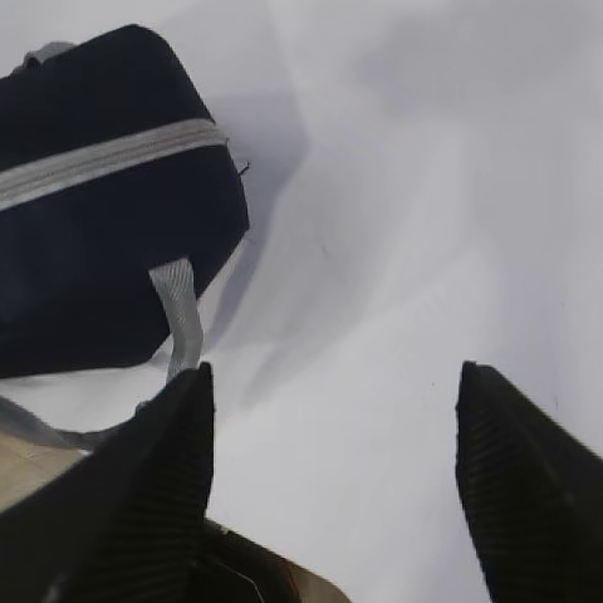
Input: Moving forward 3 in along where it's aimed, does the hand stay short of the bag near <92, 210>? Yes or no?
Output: Yes
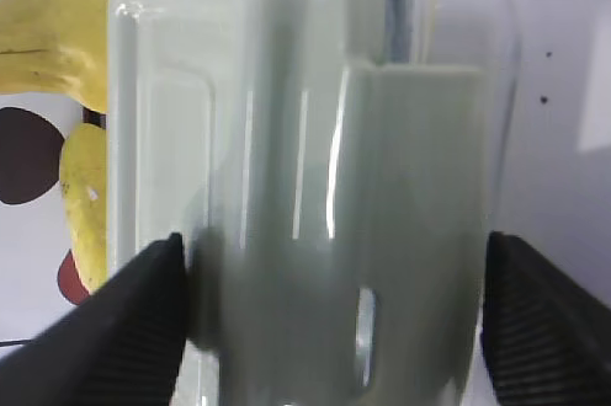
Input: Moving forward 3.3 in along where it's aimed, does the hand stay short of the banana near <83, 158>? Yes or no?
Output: Yes
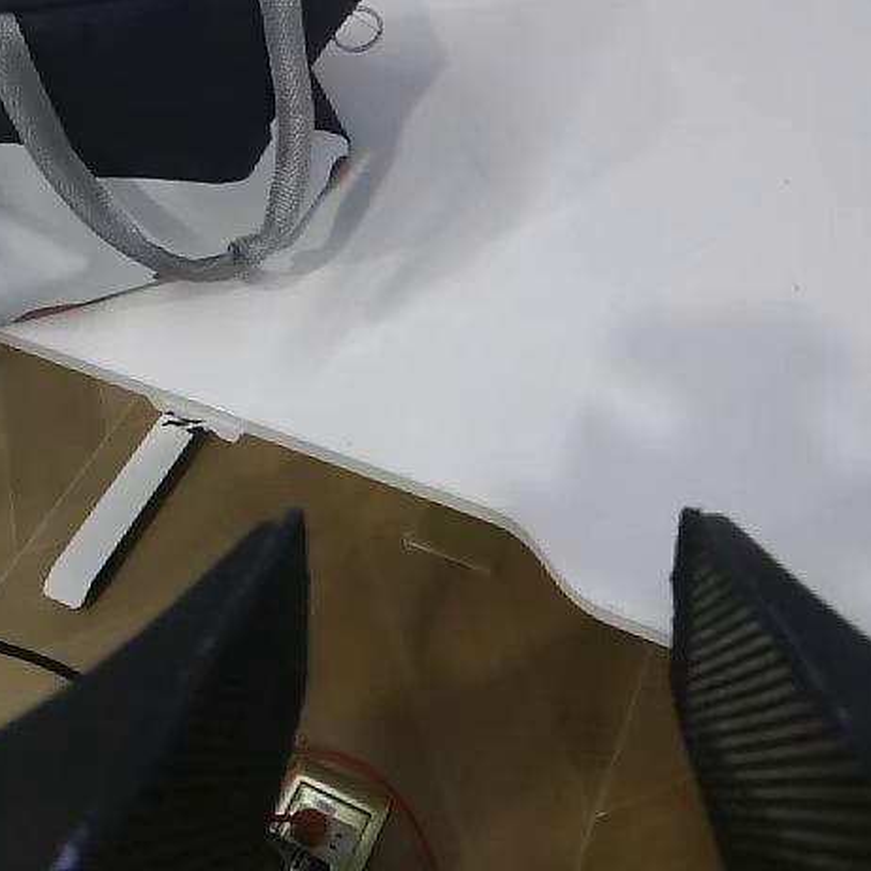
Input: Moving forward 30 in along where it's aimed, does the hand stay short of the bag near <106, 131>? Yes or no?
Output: No
